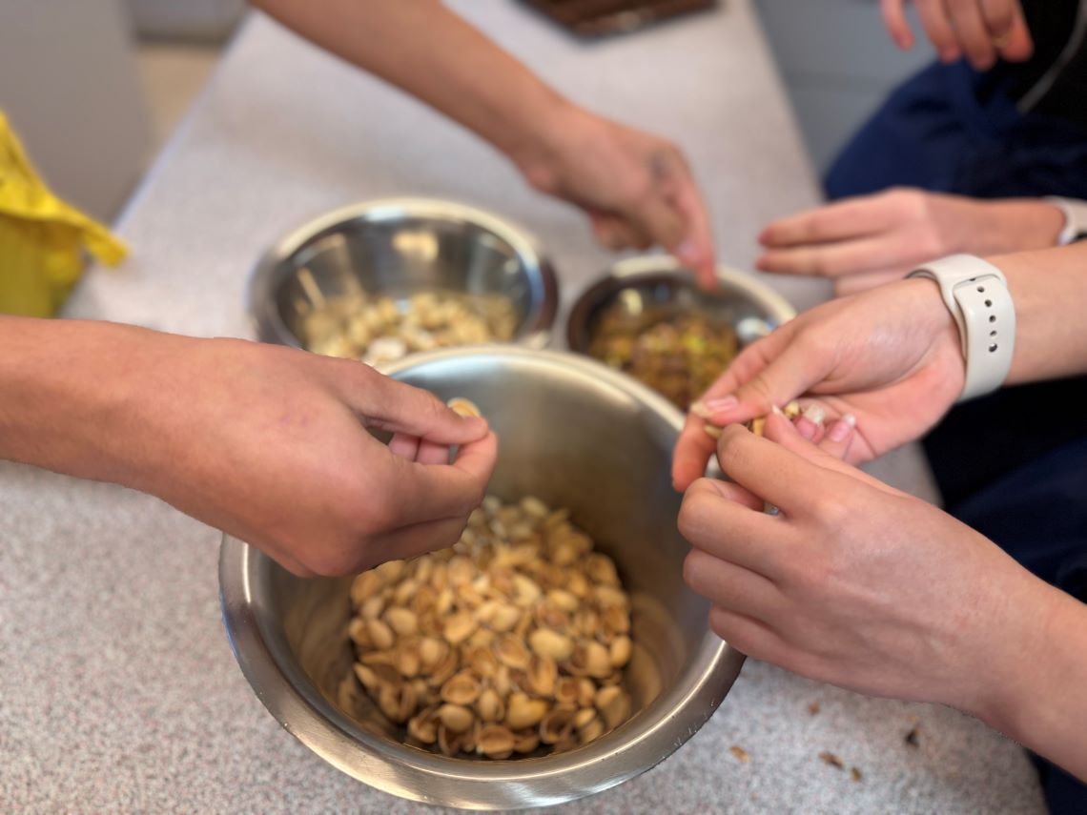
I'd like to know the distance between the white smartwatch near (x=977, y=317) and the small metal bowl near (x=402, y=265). about 31.5 cm
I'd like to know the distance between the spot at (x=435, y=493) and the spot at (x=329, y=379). about 5.4 cm
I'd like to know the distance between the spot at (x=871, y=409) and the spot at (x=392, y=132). about 38.9 cm
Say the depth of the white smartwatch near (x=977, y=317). about 50.6 cm
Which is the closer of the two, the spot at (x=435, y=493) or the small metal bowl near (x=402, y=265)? the spot at (x=435, y=493)
